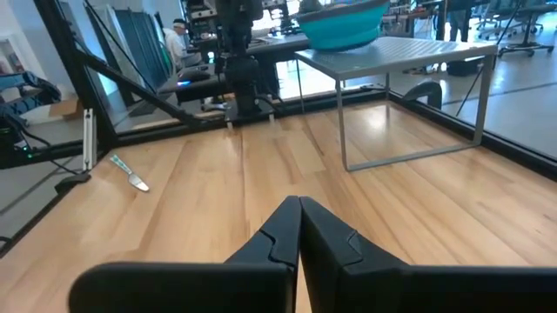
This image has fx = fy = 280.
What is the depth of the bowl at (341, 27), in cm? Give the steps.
True span ≈ 13.6 cm
Edges: (307, 35), (381, 17)
Apparent span = sqrt((381 - 307)^2 + (35 - 17)^2) = 76 px
Depth = focal length * true span / apparent span = 280 * 13.6 / 76 = 50.1 cm
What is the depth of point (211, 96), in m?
1.06
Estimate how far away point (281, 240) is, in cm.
6.9
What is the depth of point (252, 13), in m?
0.49
